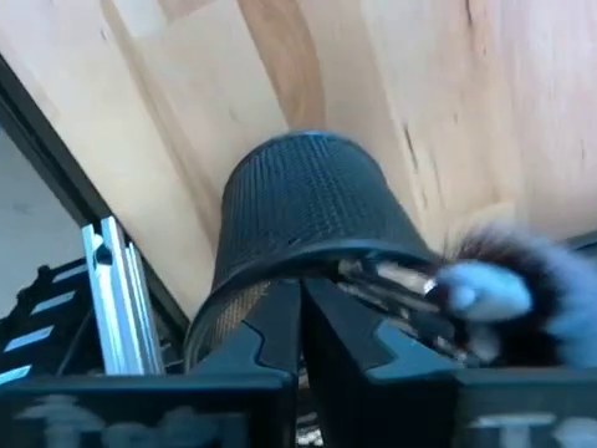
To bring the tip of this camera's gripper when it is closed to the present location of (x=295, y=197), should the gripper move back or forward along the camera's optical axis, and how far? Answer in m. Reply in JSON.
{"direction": "forward", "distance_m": 0.018}

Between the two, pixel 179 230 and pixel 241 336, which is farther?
pixel 179 230

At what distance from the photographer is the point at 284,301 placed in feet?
0.277

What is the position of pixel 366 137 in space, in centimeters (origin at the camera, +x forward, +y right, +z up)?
(18.6, 3.0, 3.9)

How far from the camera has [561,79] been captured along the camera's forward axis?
180 mm

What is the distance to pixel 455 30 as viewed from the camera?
16.6 centimetres

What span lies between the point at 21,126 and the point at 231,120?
0.092 m

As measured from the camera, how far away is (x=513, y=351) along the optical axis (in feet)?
0.316

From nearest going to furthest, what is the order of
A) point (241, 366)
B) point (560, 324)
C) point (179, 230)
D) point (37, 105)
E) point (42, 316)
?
1. point (241, 366)
2. point (560, 324)
3. point (37, 105)
4. point (179, 230)
5. point (42, 316)

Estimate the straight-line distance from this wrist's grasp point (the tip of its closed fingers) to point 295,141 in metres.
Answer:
0.083

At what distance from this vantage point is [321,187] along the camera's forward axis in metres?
0.132

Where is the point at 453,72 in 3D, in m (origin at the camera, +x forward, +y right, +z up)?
(0.174, 0.065, 0.063)

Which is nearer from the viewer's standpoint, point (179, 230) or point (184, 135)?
point (184, 135)

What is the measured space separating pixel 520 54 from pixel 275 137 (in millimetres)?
107

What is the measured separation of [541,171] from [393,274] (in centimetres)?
14.1

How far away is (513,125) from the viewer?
0.619 feet

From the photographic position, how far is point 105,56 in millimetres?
159

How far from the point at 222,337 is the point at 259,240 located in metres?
0.028

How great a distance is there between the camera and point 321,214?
0.380ft

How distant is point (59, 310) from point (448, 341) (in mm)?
340

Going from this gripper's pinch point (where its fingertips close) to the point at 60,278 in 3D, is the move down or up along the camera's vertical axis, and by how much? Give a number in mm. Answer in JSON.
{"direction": "down", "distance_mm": 37}

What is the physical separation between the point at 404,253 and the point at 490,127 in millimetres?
117

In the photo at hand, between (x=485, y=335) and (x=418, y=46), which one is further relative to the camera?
(x=418, y=46)

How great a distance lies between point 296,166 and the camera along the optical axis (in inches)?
5.88

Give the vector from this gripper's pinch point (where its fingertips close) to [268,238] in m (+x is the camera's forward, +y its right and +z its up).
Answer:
(0.001, -0.010, 0.014)

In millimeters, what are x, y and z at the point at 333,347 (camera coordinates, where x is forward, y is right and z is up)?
(74, 6, -22)

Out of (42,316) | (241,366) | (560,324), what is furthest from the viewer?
(42,316)
